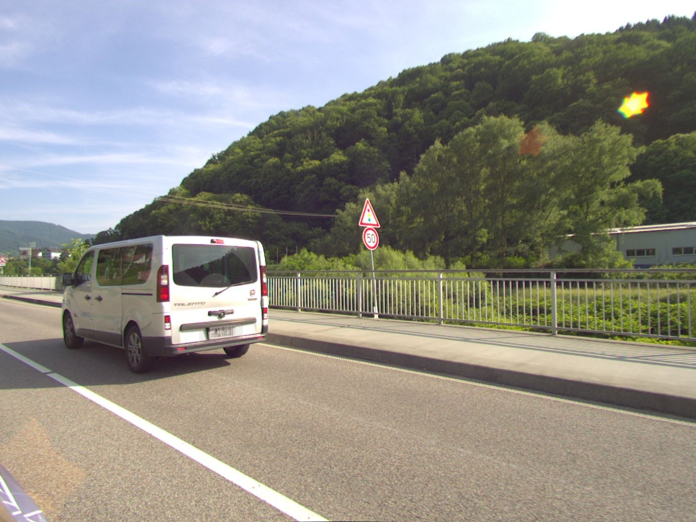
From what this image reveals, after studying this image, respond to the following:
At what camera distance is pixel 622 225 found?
5944cm

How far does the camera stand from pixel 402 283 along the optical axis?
1020 centimetres

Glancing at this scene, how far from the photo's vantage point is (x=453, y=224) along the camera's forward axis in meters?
72.5

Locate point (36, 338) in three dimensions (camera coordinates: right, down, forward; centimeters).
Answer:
(-702, 169, 969)

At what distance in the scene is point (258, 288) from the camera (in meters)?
5.44

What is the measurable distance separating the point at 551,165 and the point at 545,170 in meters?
1.46

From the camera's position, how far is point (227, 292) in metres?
5.16

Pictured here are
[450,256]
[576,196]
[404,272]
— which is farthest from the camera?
[450,256]

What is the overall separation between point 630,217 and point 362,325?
211 ft

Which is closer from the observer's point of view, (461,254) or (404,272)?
(404,272)

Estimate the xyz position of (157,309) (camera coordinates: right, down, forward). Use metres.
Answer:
(-2.50, 0.61, 5.66)

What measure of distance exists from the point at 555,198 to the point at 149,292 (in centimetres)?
6589

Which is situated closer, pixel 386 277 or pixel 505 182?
pixel 386 277

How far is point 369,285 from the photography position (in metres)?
11.0

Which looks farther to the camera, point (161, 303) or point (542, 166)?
point (542, 166)

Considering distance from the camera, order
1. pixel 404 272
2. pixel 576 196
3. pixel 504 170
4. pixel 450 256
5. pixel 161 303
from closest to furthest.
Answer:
1. pixel 161 303
2. pixel 404 272
3. pixel 576 196
4. pixel 504 170
5. pixel 450 256

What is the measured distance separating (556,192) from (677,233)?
1916 centimetres

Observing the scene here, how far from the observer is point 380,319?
35.6 feet

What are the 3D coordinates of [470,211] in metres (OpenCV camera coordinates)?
(21.44, -8.47, 76.38)

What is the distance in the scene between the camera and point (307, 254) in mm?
6203

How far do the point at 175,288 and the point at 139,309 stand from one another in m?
1.15

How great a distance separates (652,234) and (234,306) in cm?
7977

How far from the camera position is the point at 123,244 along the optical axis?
670cm
